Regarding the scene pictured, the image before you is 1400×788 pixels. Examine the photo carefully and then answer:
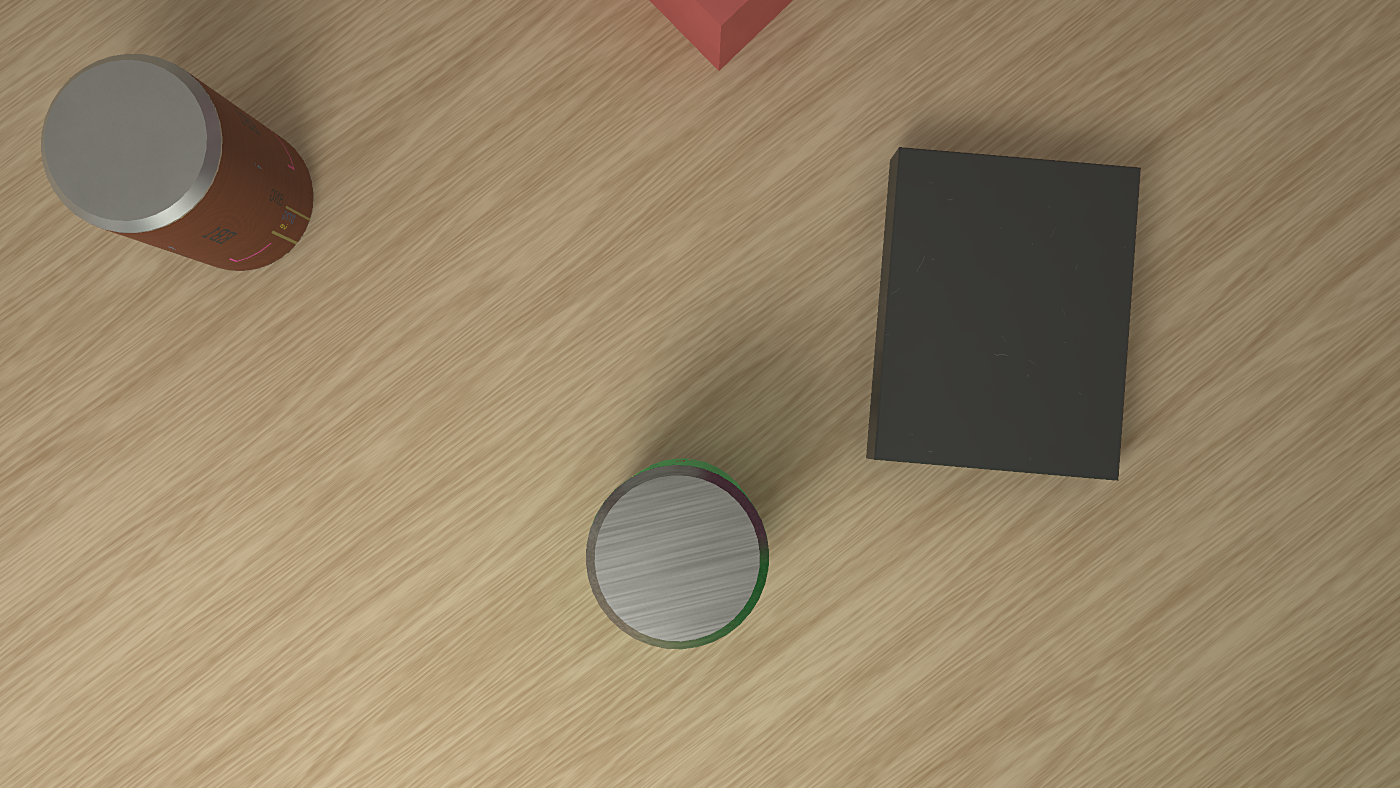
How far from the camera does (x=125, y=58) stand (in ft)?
1.392

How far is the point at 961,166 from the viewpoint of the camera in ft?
1.659

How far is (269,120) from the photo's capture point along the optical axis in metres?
0.534

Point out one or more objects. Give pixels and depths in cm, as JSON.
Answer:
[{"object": "box", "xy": [1004, 313], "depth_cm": 50.3}]

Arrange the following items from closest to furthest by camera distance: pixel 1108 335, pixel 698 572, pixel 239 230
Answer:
pixel 698 572 < pixel 239 230 < pixel 1108 335

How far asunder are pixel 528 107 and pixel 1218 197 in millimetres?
355

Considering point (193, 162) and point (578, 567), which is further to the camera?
point (578, 567)

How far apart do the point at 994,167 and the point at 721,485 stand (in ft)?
0.713

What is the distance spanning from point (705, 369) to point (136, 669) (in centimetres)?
32.3

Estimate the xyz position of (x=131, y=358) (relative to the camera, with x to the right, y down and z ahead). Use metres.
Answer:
(-0.289, -0.018, 0.529)

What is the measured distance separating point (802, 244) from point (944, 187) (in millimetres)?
75

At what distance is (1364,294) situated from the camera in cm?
52.9

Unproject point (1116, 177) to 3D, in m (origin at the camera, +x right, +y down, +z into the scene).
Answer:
(0.202, -0.105, 0.505)

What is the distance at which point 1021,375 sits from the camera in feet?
1.647

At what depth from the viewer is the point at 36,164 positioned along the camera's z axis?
53.3 cm

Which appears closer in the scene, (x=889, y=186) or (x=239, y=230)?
(x=239, y=230)

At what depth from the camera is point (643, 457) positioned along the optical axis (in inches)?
20.75

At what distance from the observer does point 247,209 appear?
1.519ft
